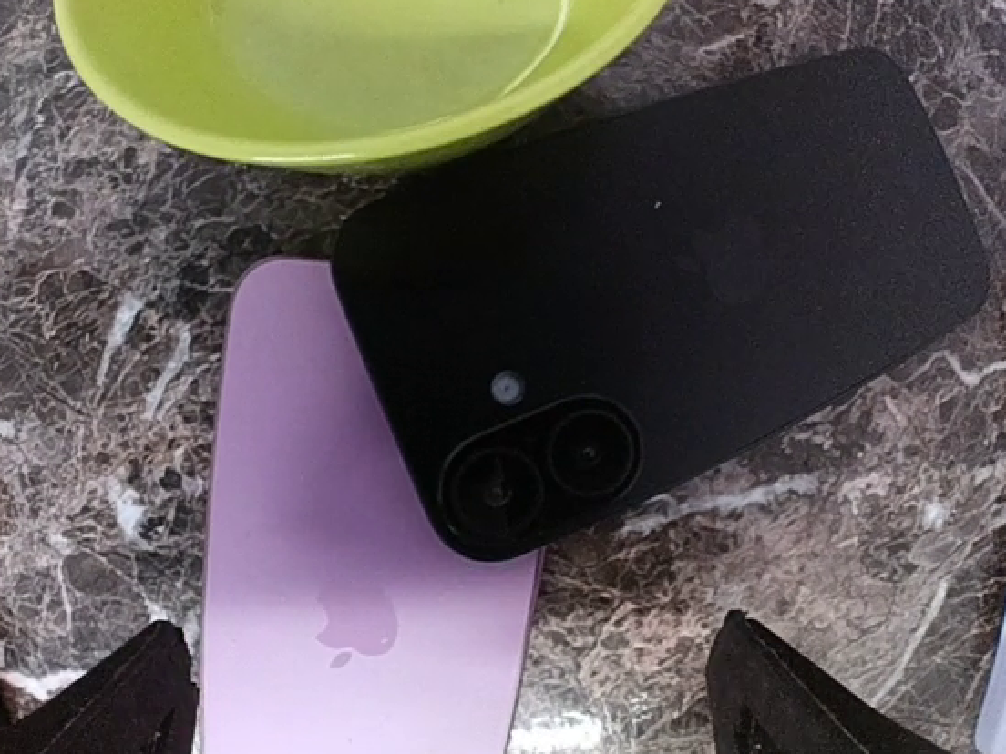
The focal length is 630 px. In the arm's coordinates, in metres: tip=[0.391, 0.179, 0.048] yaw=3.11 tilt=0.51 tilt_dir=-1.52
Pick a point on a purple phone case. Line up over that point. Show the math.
Purple phone case: at (365, 649)
Where the gripper would land: (459, 613)
Error right in the picture ≈ -0.020 m
Error up in the picture ≈ -0.010 m
Picture right, in the arm's axes = (cos(yaw), sin(yaw)) = (cos(3.11), sin(3.11)) = (-1.000, 0.032)
Picture up, in the arm's axes = (-sin(yaw), cos(yaw)) = (-0.032, -1.000)
Move = error right × picture right + error up × picture up = -0.020 × (-1.000, 0.032) + (-0.010) × (-0.032, -1.000) = (0.020, 0.009) m
Goal = tip + move = (0.391, 0.179) + (0.020, 0.009) = (0.411, 0.188) m
Distance to move = √(0.020² + 0.009²) = 0.022 m
Lined up to begin with (within 0.02 m)? 0.022 ≥ 0.02, so no
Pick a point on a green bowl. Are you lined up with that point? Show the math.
Green bowl: at (296, 39)
Where the gripper would land: (459, 613)
Error right in the picture ≈ -0.035 m
Error up in the picture ≈ 0.122 m
Picture right, in the arm's axes = (cos(yaw), sin(yaw)) = (cos(3.11), sin(3.11)) = (-1.000, 0.032)
Picture up, in the arm's axes = (-sin(yaw), cos(yaw)) = (-0.032, -1.000)
Move = error right × picture right + error up × picture up = -0.035 × (-1.000, 0.032) + 0.122 × (-0.032, -1.000) = (0.031, -0.123) m
Goal = tip + move = (0.391, 0.179) + (0.031, -0.123) = (0.422, 0.056) m
Distance to move = √(0.031² + (-0.123)²) = 0.127 m
Lined up (within 0.02 m)? 0.127 ≥ 0.02, so no
